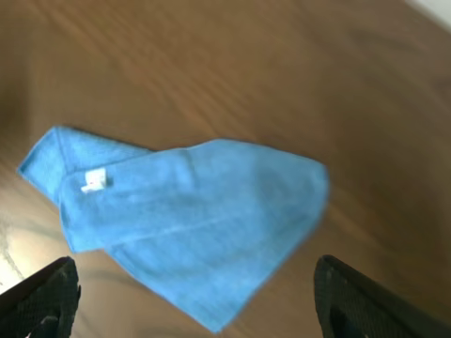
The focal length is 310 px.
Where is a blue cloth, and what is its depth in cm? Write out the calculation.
Pixel: (204, 212)
Edges: (56, 127), (285, 258)
Apparent size = sqrt((285 - 56)^2 + (258 - 127)^2) = 264 px
Actual size: about 30.7 cm
Depth = focal length * actual size / apparent size = 310 * 30.7 / 264 = 36.0 cm
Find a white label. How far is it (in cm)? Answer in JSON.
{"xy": [95, 175], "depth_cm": 34.5}
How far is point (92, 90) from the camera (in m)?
0.36
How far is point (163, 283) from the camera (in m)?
0.33
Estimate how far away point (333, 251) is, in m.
0.37
